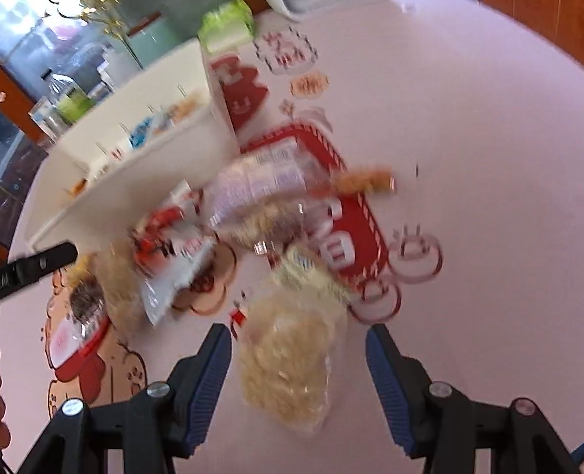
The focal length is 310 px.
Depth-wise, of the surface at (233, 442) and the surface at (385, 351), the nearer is the surface at (385, 351).
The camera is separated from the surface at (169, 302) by 0.23m.
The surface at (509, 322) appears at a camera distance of 0.17m.
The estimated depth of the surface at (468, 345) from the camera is 0.17m.
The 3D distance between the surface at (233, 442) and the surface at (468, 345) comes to 0.18m.
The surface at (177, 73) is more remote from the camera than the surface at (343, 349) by 0.20m.
